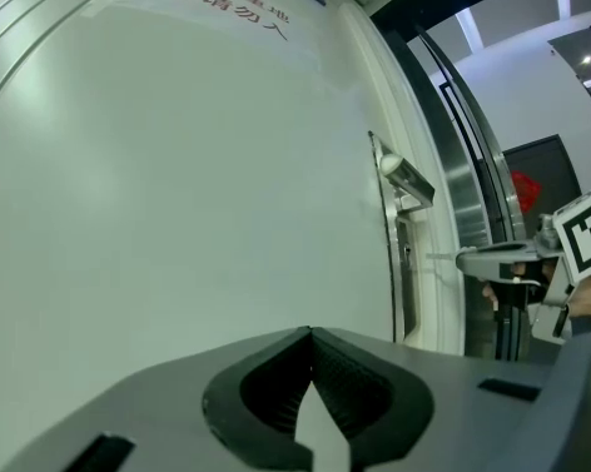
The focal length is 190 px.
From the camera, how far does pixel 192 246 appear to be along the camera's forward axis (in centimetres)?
11.4

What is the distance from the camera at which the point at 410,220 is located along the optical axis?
282mm

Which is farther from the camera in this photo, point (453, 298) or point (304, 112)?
point (453, 298)

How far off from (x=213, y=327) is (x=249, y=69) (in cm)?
24.6

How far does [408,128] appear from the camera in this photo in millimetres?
330

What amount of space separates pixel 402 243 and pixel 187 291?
0.265m

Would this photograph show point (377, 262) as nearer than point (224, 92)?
No

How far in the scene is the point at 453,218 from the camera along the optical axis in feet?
1.037

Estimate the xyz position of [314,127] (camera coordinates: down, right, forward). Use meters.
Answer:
(-0.129, 0.021, 0.203)

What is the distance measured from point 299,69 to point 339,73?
122 mm

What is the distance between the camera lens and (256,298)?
13.1 cm

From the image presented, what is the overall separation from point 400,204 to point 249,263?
234 mm

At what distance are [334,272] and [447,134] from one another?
76.4 centimetres

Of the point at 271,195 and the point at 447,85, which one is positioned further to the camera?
the point at 447,85

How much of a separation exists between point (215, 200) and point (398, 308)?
0.819 feet

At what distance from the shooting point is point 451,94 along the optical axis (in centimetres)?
56.5

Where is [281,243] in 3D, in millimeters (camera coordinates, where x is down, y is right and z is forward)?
(6, -12, 151)

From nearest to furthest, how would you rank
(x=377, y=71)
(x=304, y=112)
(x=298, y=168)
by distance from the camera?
1. (x=298, y=168)
2. (x=304, y=112)
3. (x=377, y=71)

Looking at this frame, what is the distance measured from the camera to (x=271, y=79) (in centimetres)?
17.8

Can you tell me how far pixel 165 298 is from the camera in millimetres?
100

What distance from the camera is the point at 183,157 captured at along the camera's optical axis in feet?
0.390

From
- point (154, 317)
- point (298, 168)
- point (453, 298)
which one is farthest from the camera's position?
point (453, 298)

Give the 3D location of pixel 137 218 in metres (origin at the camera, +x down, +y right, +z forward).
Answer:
(-0.010, -0.097, 0.098)
